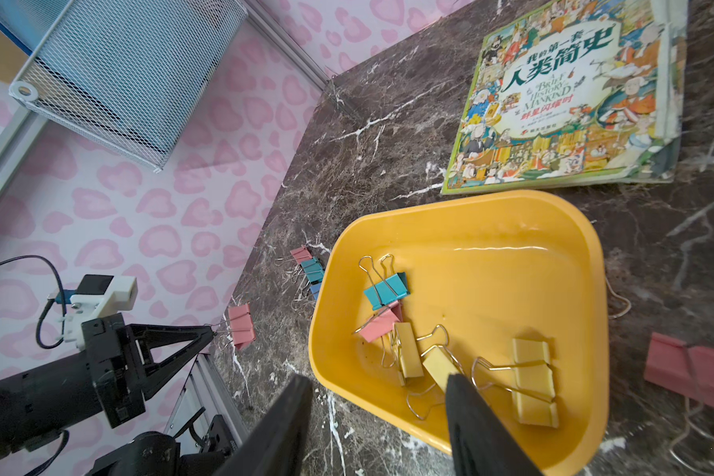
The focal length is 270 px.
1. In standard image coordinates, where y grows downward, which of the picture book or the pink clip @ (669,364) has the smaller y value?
the picture book
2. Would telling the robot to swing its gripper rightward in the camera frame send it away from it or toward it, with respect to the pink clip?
toward it
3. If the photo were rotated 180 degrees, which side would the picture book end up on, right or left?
left
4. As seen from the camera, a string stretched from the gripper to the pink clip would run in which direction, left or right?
right
